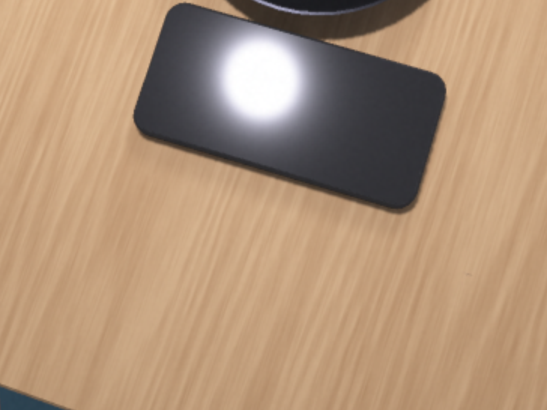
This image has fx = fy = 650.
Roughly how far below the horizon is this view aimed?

82°.

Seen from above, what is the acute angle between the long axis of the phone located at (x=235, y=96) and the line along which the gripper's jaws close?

16°.

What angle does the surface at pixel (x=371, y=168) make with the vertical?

90°.

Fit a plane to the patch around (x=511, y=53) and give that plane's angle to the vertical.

90°.

